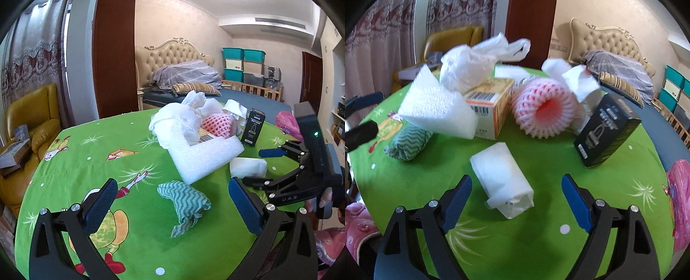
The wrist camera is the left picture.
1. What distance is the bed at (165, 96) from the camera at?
Roughly 157.8 cm from the viewpoint.
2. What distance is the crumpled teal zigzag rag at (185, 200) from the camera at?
Roughly 14.2 cm from the viewpoint.
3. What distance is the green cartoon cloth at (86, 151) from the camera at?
Roughly 29.2 cm from the viewpoint.
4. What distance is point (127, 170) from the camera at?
Roughly 23.3 cm from the viewpoint.
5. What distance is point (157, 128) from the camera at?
Roughly 19.6 cm from the viewpoint.
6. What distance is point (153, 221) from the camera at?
Roughly 14.9 cm from the viewpoint.
